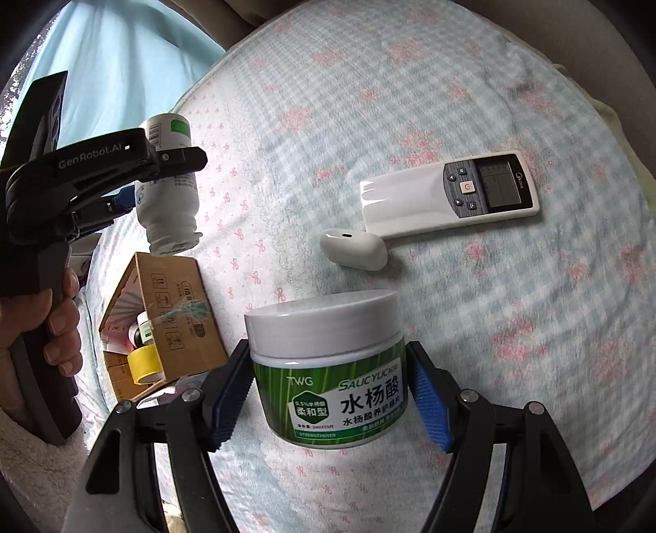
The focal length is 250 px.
estimated depth of the spot at pixel column 359, row 347: 80 mm
est. distance the spot at pixel column 495, row 340 to the spot at pixel column 465, row 183: 130 mm
the spot at pixel column 495, row 340 vs the spot at pixel column 239, row 361 nearer: The spot at pixel column 239, row 361
extra camera distance the spot at pixel column 325, row 269 compared to the spot at pixel column 465, row 183: 76 mm
the spot at pixel column 477, row 149 distance to camera: 175 mm
